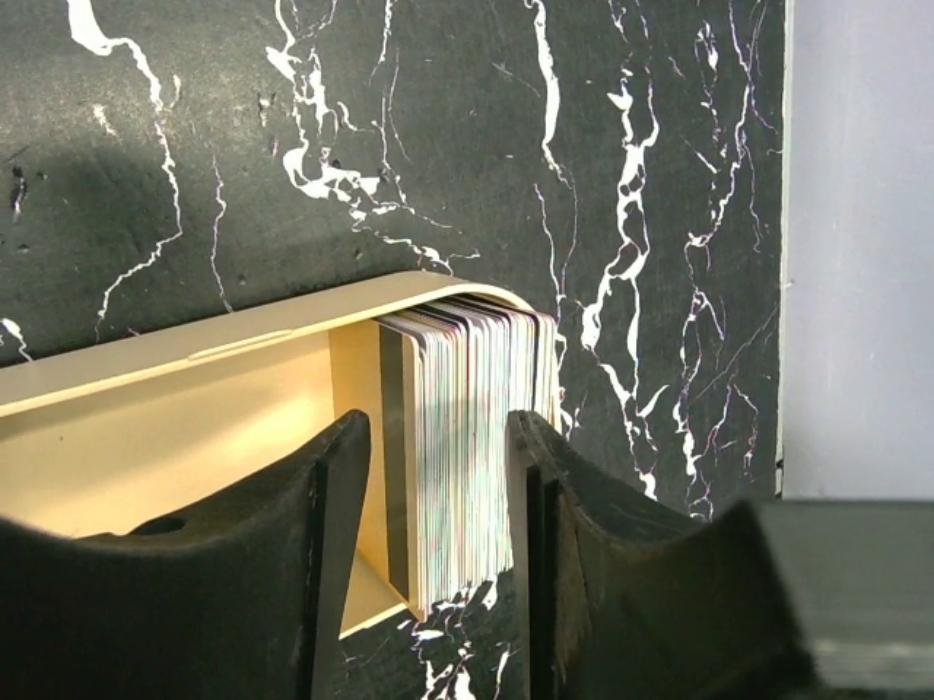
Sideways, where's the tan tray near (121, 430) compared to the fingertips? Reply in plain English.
The lateral offset of the tan tray near (121, 430) from the gripper fingertips is 9.4cm to the left.
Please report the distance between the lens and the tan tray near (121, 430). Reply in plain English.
As far as I can tell, the tan tray near (121, 430) is 16.8cm from the camera.
